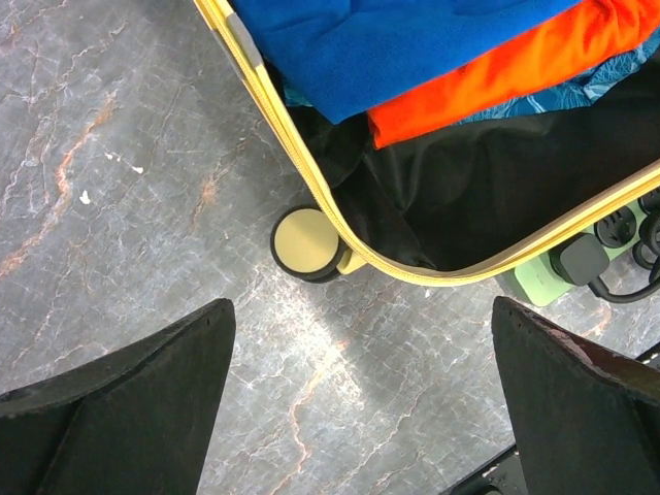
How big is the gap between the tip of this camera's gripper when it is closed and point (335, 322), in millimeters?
235

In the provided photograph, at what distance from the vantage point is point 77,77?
363 millimetres

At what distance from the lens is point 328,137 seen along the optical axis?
32.2 cm

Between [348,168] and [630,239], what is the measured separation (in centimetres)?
24.1

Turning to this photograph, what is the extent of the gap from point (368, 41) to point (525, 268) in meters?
0.211

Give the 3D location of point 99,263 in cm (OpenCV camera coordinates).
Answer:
(-18.5, 1.3, 37.4)

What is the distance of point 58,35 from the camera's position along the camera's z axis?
36.1 cm

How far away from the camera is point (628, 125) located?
316 millimetres

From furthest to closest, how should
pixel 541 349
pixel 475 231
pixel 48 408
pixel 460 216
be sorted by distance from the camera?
pixel 460 216, pixel 475 231, pixel 541 349, pixel 48 408

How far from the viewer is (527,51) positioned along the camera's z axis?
289 millimetres

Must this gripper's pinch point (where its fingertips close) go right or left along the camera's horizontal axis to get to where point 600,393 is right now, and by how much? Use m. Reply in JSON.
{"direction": "right", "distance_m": 0.038}

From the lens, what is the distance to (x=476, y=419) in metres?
0.387

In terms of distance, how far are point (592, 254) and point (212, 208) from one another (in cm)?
30.3

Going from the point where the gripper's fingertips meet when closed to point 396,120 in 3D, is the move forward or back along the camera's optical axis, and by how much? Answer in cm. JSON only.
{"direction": "forward", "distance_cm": 14.9}

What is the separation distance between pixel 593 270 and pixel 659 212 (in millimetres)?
67

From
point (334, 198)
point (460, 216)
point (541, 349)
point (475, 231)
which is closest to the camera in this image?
point (541, 349)

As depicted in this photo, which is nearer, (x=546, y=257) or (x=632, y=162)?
(x=632, y=162)

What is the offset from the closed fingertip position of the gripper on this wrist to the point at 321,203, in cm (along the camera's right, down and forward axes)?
(-1.5, -4.4, 10.3)

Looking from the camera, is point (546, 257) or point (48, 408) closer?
point (48, 408)

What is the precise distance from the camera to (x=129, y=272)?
37.5 cm

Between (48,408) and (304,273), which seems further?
(304,273)

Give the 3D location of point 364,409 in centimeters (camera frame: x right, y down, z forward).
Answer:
(3.0, 14.1, 38.5)

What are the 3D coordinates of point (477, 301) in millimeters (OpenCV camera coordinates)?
(129, 47, 379)

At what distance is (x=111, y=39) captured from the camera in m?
0.361

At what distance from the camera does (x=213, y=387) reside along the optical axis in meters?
0.130

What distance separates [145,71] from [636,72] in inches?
15.61

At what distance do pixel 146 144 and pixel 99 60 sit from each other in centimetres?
7.3
